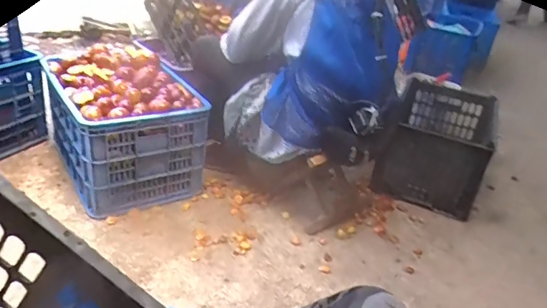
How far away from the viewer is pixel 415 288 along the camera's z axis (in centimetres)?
124.0

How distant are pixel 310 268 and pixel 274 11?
695mm

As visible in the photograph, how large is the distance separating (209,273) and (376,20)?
75.7cm

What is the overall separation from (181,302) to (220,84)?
2.137 feet

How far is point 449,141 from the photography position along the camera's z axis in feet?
4.609

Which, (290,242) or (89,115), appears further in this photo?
(290,242)

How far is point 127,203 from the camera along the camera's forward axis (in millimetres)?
1308

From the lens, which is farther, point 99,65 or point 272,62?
point 99,65

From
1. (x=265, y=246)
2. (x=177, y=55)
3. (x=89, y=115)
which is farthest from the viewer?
(x=177, y=55)

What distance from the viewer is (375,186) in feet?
5.439

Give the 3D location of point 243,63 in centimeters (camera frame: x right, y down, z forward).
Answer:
(-8.6, -26.1, 127.6)

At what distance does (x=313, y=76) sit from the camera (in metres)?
1.132

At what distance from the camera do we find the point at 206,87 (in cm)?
141.0

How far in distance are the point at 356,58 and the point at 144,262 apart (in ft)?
2.462

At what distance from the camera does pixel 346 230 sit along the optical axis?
140.2 cm

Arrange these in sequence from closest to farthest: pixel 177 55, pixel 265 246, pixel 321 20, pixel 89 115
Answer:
pixel 321 20
pixel 89 115
pixel 265 246
pixel 177 55

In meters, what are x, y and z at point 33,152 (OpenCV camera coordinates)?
(-0.824, -0.004, 1.521)

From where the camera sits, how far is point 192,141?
1.335m

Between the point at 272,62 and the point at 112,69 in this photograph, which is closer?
the point at 272,62

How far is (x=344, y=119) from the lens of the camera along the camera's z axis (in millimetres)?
1174

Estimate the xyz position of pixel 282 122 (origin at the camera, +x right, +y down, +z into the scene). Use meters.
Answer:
(0.025, -0.088, 1.248)

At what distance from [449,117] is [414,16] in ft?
1.479

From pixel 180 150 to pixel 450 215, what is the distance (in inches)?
38.92
